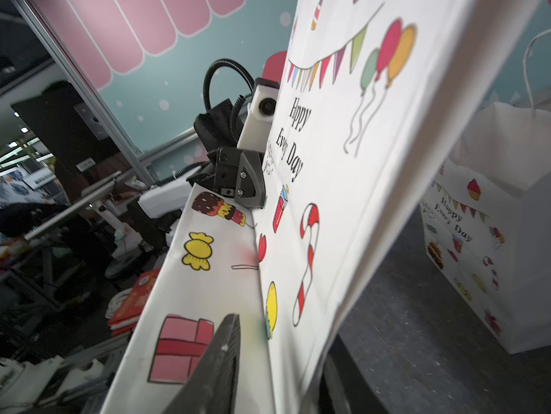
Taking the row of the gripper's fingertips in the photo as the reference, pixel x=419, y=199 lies above it.
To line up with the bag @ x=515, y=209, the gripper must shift right.
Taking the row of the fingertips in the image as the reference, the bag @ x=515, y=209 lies above it.
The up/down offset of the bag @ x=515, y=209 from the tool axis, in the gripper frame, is 2.6 centimetres down.
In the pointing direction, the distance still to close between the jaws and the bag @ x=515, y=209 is 14.9 centimetres.
